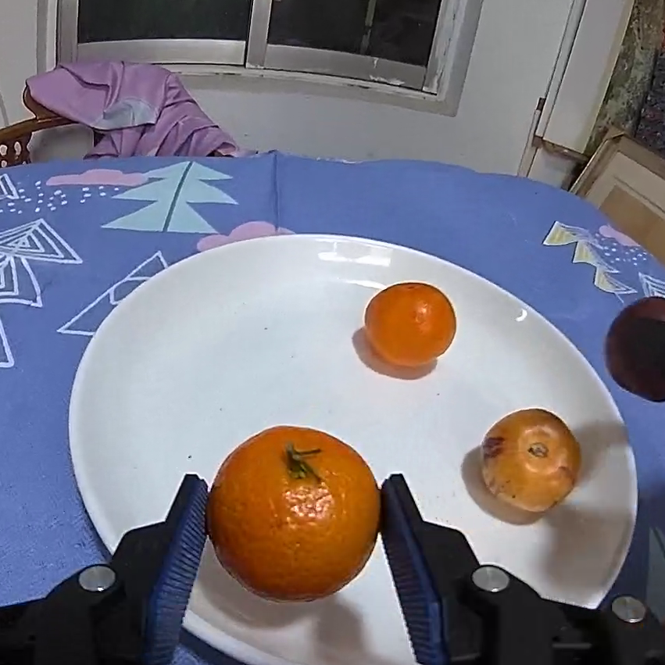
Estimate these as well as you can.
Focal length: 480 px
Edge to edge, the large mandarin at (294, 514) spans 4 cm.
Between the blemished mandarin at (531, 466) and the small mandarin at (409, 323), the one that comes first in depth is the blemished mandarin.
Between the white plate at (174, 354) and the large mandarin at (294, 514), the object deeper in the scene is the white plate.
